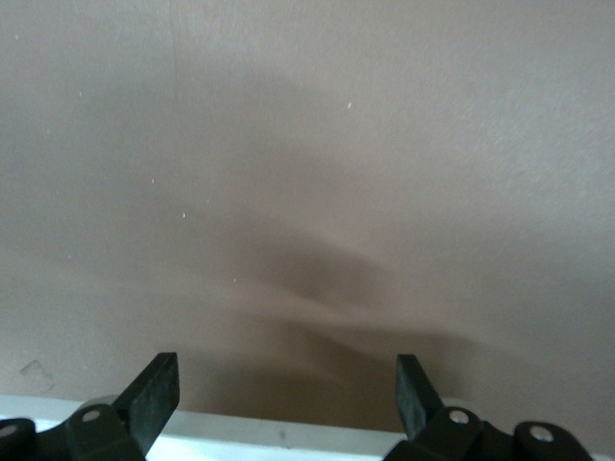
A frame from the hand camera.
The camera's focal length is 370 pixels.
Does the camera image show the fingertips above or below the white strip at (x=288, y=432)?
Above
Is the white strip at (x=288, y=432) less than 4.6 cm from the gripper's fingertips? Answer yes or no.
Yes
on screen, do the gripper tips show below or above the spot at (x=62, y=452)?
Above
